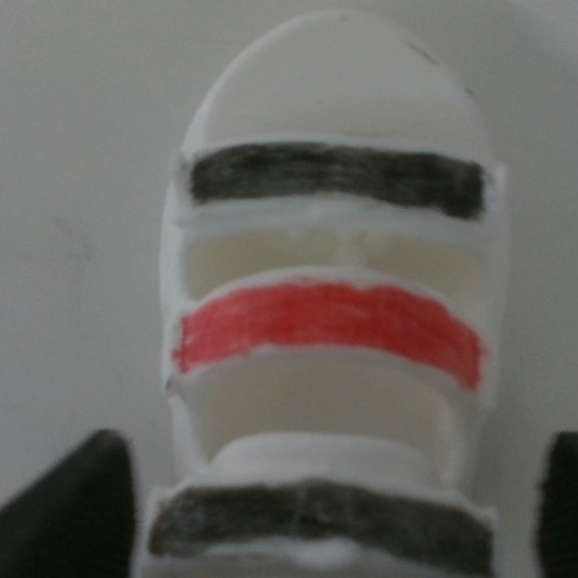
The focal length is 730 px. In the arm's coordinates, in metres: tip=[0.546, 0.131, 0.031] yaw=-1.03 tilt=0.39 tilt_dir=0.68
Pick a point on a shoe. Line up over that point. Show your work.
Shoe: at (331, 323)
Spot straight below the gripper: (341, 481)
Offset right in the image ≈ -0.001 m
Offset up in the image ≈ 0.026 m
Image right, in the arm's axes = (cos(yaw), sin(yaw)) = (cos(-1.03), sin(-1.03)) = (0.515, -0.857)
Image up, in the arm's axes = (-sin(yaw), cos(yaw)) = (0.857, 0.515)
Move = offset right · image right + offset up · image up = -0.001 · (0.515, -0.857) + 0.026 · (0.857, 0.515) = (0.022, 0.014) m
New position = tip + move = (0.546, 0.131) + (0.022, 0.014) = (0.568, 0.145) m
Distance to move = √(0.022² + 0.014²) = 0.026 m
Lined up already (within 0.02 m)? 0.026 ≥ 0.02, so no
